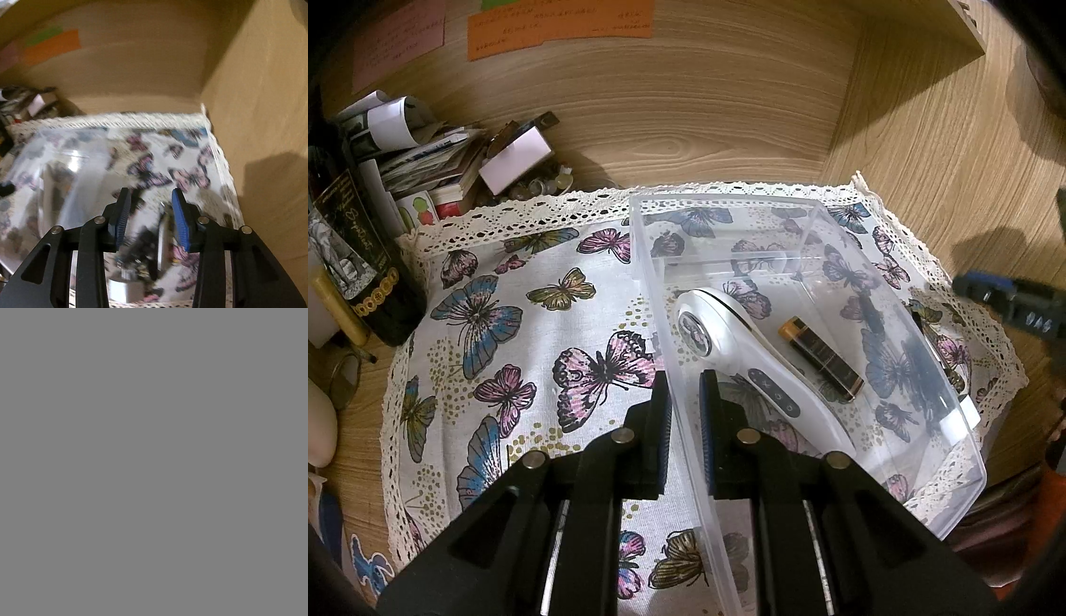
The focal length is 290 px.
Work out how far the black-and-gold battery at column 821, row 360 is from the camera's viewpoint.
about 19.3 centimetres
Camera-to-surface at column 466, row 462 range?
about 12.3 centimetres
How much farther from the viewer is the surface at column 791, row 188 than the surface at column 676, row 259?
about 11.2 centimetres
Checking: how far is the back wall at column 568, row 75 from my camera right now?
about 22.3 centimetres
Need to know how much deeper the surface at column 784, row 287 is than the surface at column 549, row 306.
about 4.8 centimetres
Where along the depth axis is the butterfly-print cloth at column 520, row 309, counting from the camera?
about 20.3 centimetres
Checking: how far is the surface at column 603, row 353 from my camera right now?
about 19.1 centimetres
